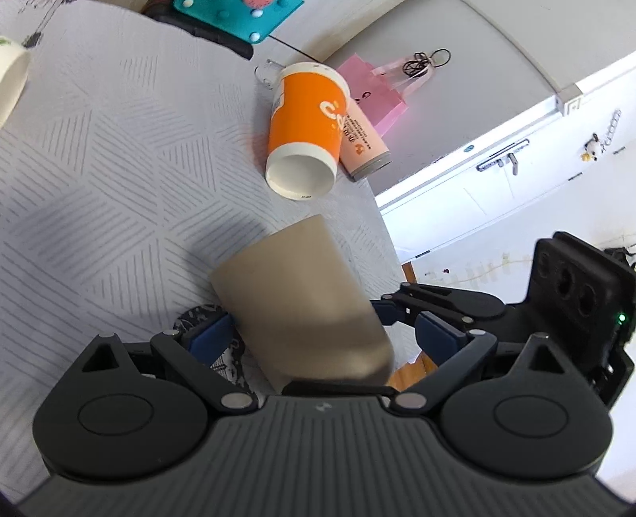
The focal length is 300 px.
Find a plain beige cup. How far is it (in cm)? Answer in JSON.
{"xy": [305, 320], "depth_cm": 13.5}
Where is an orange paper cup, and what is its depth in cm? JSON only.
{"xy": [312, 94], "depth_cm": 24.5}
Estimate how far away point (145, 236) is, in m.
0.146
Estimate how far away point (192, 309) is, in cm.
15.2
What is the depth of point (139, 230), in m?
0.144
